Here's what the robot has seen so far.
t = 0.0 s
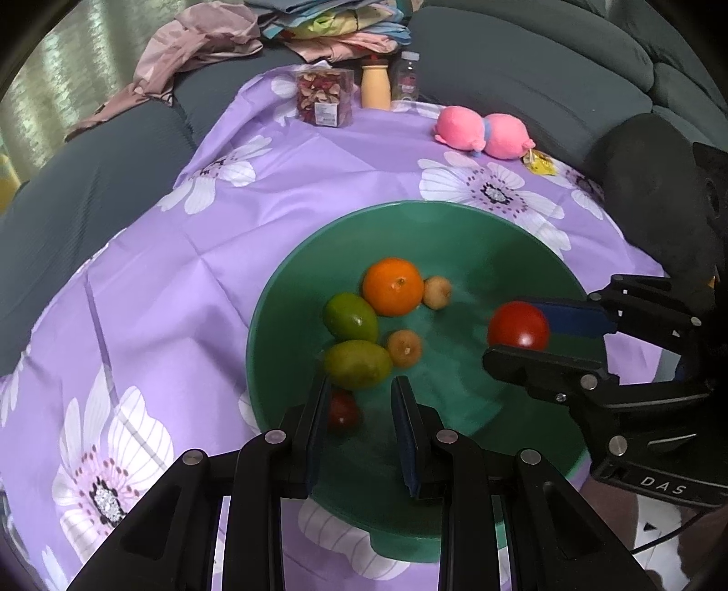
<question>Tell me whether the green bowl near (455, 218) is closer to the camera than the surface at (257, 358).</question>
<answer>no</answer>
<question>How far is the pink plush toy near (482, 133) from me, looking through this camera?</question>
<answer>14.7 inches</answer>
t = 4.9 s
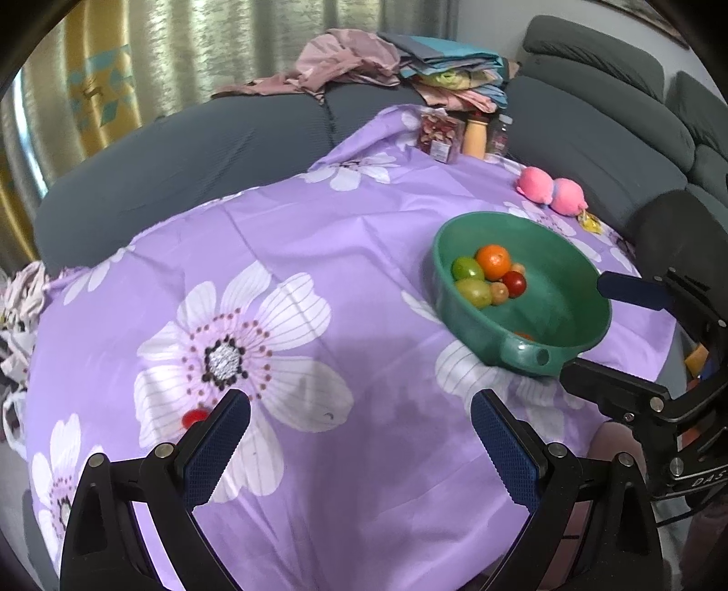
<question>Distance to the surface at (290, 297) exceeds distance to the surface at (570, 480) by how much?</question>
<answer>9.0 inches</answer>
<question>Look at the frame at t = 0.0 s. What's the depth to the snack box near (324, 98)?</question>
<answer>15.6 inches</answer>
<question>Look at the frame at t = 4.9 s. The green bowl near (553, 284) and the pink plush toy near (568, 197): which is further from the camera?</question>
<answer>the pink plush toy</answer>
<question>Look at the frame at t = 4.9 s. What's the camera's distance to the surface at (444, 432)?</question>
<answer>8.1 inches</answer>
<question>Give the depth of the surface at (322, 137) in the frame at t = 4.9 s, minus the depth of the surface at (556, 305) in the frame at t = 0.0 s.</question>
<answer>17.3 inches</answer>
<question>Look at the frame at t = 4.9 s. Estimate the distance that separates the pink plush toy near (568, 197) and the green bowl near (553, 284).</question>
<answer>13.8 inches</answer>
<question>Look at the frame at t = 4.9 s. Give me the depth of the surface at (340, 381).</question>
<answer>9.6 inches</answer>
